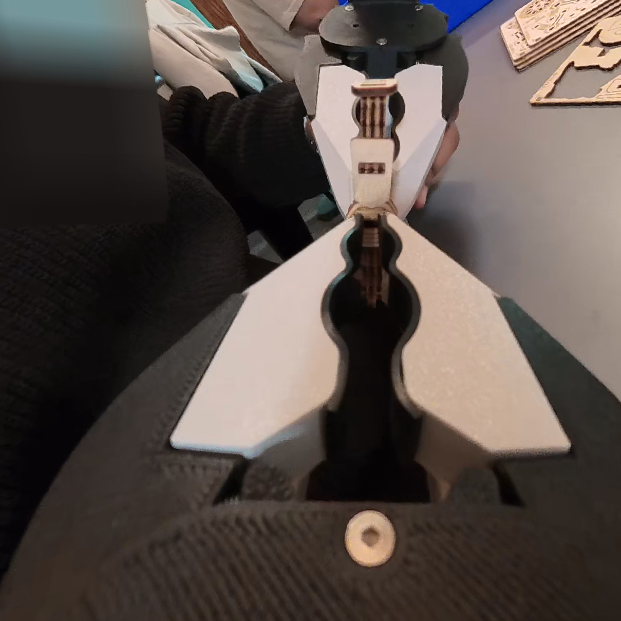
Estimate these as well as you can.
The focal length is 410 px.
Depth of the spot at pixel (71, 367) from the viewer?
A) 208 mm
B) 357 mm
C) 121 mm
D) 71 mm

A

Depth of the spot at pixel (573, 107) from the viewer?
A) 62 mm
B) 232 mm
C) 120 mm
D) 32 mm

B

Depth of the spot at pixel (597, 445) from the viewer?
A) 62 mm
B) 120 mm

A

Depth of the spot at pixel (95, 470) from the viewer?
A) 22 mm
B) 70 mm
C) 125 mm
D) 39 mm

B

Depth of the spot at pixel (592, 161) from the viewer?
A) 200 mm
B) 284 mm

A

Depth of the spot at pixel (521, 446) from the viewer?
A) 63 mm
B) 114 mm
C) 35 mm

A

